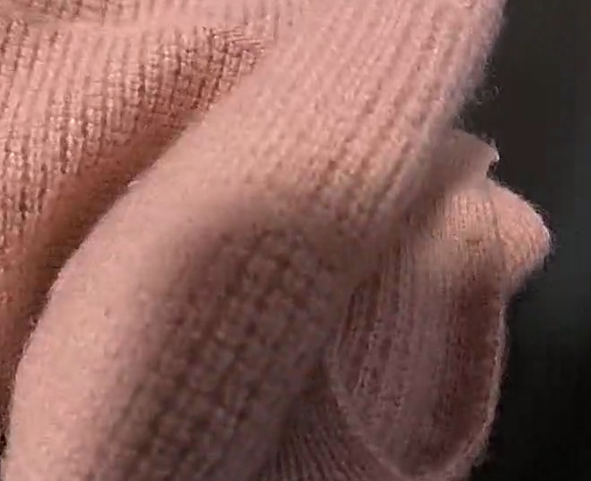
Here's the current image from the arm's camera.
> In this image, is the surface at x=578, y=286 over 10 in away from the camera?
No
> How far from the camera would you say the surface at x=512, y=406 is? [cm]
The surface at x=512, y=406 sits about 16.6 cm away.
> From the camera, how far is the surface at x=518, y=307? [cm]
18.6 cm.
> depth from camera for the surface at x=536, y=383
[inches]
Approximately 6.5 in.
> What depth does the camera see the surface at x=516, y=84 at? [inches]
Around 9.8 in.
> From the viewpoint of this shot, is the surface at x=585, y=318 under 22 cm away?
Yes
